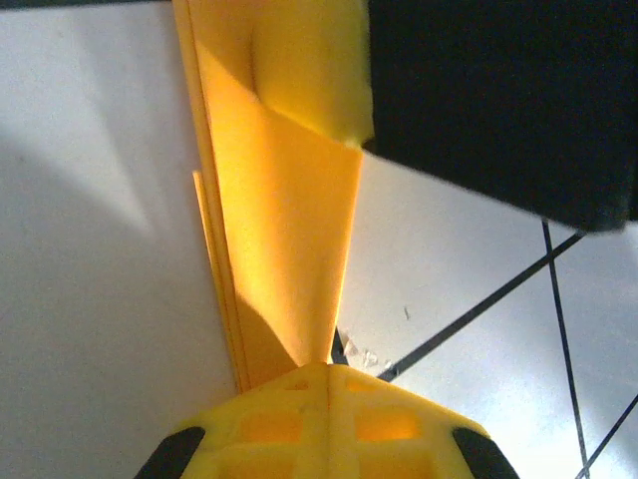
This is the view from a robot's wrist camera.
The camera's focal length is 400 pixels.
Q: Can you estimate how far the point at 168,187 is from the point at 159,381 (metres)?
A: 0.038m
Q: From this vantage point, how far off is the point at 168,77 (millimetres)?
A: 75mm
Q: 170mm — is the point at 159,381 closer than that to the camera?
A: Yes
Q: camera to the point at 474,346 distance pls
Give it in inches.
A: 5.0in
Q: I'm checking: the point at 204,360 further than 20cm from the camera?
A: No
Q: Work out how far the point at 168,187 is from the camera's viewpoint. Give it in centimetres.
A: 7.6cm
